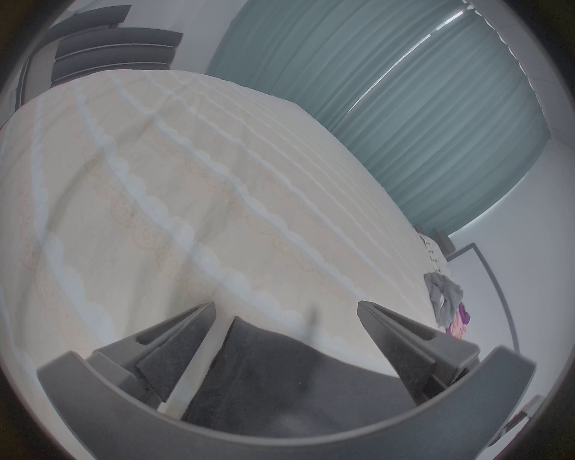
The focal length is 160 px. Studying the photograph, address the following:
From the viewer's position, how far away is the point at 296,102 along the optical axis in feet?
4.06

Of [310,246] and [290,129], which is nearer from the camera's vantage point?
[310,246]

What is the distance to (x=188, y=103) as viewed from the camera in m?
0.19

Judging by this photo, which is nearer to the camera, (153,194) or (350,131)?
(153,194)

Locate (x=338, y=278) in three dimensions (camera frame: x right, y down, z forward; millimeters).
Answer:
(61, 58, 175)

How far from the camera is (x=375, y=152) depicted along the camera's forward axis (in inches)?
48.28

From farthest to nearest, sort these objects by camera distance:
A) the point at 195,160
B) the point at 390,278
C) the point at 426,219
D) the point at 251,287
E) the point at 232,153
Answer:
1. the point at 426,219
2. the point at 390,278
3. the point at 232,153
4. the point at 195,160
5. the point at 251,287

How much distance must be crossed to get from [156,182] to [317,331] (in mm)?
187

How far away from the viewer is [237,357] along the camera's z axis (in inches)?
3.01

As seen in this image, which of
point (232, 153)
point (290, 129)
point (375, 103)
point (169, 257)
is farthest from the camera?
point (375, 103)

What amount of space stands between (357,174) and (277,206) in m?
0.59

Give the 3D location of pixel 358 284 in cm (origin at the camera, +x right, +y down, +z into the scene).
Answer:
(9.5, 7.4, 19.3)

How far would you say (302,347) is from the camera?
0.10 metres

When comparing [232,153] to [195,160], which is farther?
[232,153]

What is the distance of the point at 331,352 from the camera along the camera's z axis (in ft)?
0.38

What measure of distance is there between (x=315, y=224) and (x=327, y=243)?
0.03 metres

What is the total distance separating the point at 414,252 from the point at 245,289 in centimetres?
78.8

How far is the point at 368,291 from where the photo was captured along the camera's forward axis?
0.649 ft

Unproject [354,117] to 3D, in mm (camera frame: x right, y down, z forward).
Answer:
(594, -1007, 1132)

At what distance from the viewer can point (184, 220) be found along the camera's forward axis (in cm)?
10.5

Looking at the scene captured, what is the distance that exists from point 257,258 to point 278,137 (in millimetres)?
288

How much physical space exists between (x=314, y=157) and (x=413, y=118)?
55.66 inches

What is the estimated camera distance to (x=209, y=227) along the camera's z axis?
0.12 metres
